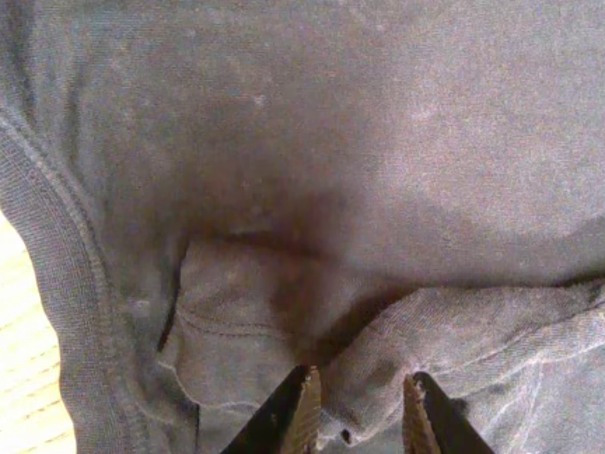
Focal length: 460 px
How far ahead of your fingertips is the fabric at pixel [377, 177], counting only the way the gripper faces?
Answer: About 63 millimetres
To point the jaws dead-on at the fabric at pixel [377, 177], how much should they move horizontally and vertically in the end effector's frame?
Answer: 5 millimetres right, 24 millimetres up
